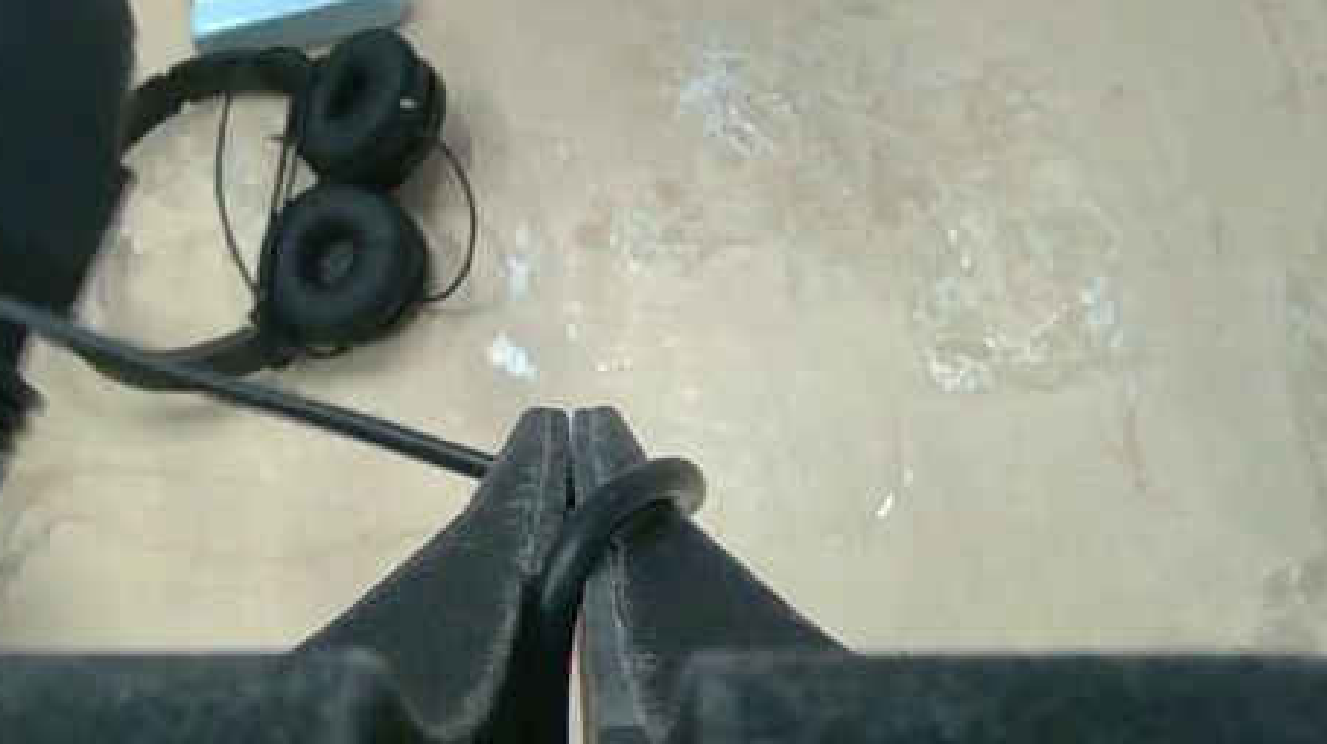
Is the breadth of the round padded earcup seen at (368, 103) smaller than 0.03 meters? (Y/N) N
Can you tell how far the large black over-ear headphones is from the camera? around 0.533 meters
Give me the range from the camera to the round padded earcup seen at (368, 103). around 0.522 meters
